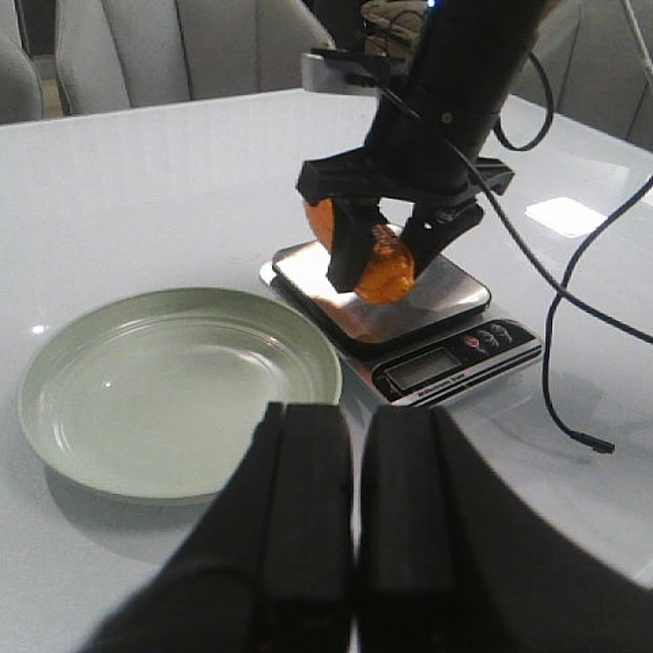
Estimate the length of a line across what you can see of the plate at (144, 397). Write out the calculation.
True span: about 18.9 cm
Opposite edges: (59, 471), (279, 304)
Span in pixels = sqrt((279 - 59)^2 + (471 - 304)^2) = 276 px
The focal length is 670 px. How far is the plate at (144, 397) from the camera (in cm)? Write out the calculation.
Depth = focal length * true span / span in pixels = 670 * 18.9 / 276 = 45.9 cm
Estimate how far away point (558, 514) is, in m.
0.403
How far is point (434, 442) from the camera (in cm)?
10.0
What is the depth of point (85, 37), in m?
1.030
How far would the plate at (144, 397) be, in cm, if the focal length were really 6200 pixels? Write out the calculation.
Depth = focal length * true span / span in pixels = 6200 * 18.9 / 276 = 424.6 cm
